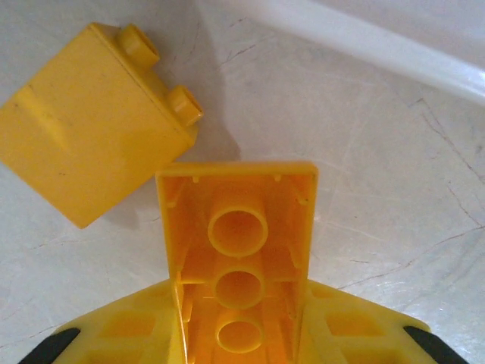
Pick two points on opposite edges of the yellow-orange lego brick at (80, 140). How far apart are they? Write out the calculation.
Actual span ≈ 4.0 cm
Edge pixels: (31, 186), (153, 73)
Span in the image = √((153 − 31)² + (186 − 73)²) = 166 px
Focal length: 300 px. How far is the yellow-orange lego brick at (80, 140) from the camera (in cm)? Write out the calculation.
Distance = focal length × actual span / span in the image = 300 × 4.0 / 166 = 7.2 cm
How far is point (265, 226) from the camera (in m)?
0.068
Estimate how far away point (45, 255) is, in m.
0.097
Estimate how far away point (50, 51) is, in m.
0.072
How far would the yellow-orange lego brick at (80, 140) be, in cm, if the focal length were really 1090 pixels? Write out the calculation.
Distance = focal length × actual span / span in the image = 1090 × 4.0 / 166 = 26.3 cm
